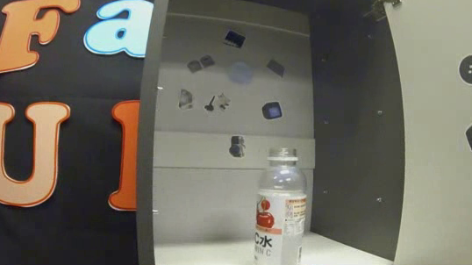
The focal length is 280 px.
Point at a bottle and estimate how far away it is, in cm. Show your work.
Location: (280, 203)
Opposite edges: (255, 215), (304, 217)
Span in the image = √((304 − 255)² + (217 − 215)²) = 49 px
Real span ≈ 6.2 cm
Distance from the camera = focal length × real span ÷ span in the image = 280 × 6.2 ÷ 49 = 35.4 cm
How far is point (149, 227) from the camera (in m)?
0.23
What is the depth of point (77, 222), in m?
0.62
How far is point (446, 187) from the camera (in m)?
0.27
